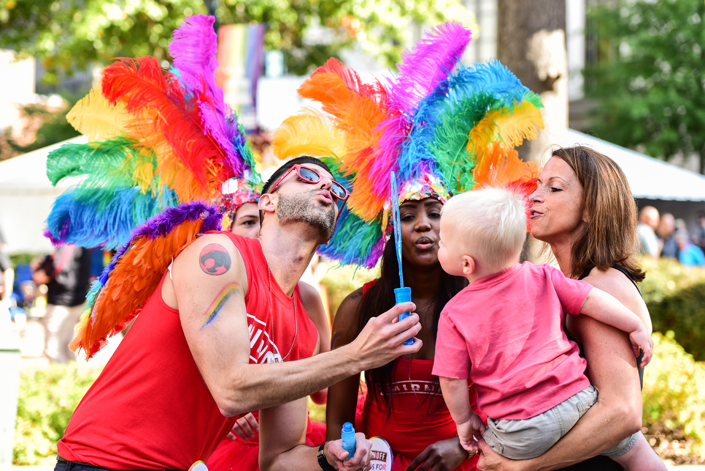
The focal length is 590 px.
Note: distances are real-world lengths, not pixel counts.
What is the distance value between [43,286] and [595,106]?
2099 centimetres

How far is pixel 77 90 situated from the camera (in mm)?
36094

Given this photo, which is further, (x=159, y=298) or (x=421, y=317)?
(x=421, y=317)

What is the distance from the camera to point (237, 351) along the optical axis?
2.11 m

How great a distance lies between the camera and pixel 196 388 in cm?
231

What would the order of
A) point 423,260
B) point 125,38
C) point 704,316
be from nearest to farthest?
point 423,260 < point 704,316 < point 125,38

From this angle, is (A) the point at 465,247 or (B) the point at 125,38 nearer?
(A) the point at 465,247

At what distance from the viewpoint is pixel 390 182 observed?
2826 millimetres

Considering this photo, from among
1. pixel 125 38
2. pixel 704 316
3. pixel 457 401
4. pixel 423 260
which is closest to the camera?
pixel 457 401

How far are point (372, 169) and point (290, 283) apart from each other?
28.1 inches

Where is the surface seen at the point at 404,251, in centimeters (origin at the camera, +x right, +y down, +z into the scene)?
(26, 8, 292)

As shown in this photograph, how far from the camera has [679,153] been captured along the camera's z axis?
20.7 metres

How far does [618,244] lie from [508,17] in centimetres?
331

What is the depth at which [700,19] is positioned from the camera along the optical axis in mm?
18547

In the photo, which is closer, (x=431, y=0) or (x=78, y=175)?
(x=78, y=175)

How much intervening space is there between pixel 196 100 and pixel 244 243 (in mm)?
921

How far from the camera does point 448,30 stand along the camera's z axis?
115 inches

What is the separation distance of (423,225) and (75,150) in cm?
182

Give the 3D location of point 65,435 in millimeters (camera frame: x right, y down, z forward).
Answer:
(-1095, 764, 2266)

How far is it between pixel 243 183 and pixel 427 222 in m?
1.18

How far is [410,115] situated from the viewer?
3.00m

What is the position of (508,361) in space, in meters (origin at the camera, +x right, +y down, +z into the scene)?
(0.53, 0.43, 2.02)

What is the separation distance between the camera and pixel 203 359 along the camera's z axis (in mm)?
2123
